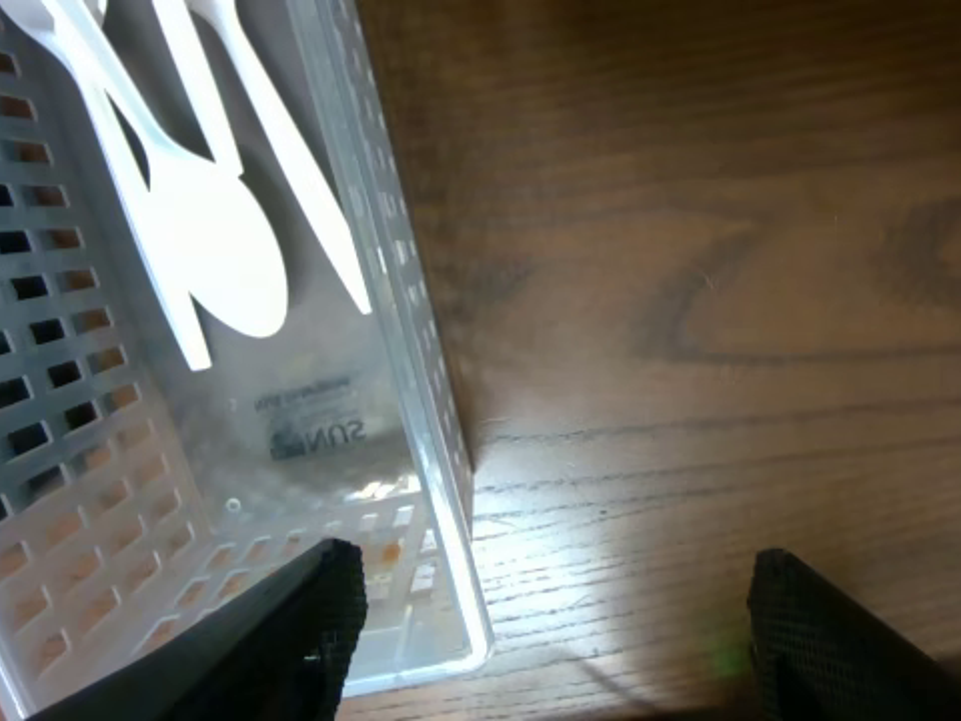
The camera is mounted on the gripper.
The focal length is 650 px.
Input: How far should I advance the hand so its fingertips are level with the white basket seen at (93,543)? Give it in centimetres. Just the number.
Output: 8.3
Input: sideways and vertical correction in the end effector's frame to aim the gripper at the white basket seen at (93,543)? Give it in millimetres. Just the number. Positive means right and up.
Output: [-141, -62]
